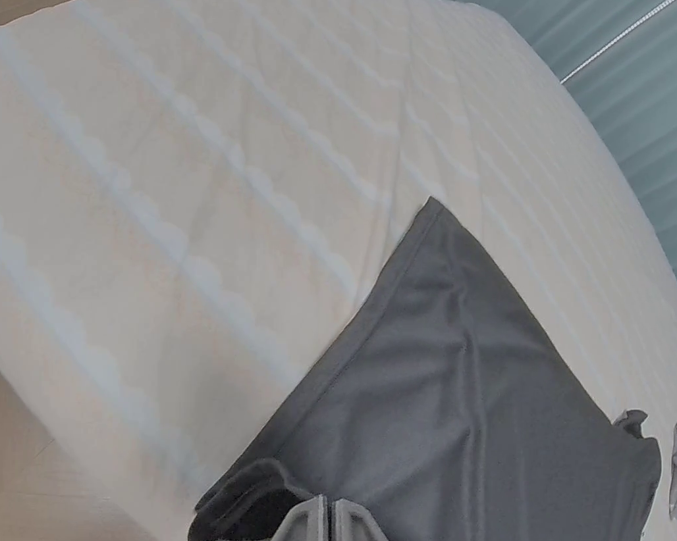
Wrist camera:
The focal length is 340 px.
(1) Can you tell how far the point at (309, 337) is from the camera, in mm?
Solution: 207 mm, roughly.
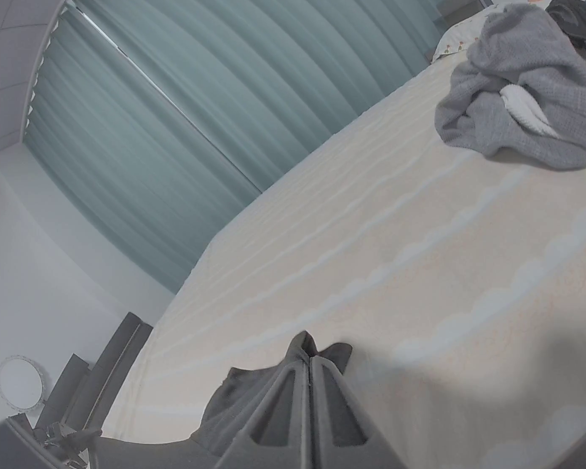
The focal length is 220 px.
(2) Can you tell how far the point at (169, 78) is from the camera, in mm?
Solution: 1177 mm, roughly.
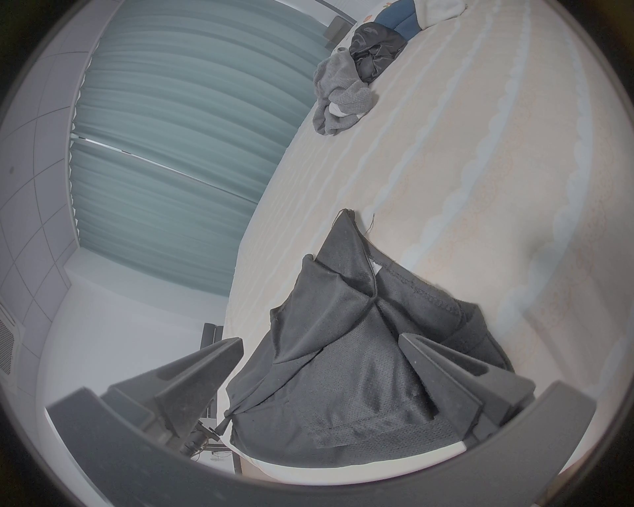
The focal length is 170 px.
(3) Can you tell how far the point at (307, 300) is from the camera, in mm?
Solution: 225 mm, roughly.
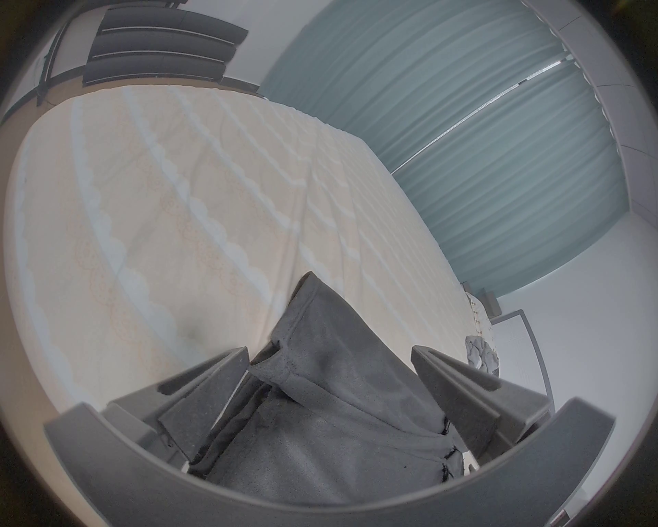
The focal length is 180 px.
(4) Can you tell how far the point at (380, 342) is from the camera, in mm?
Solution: 205 mm, roughly.
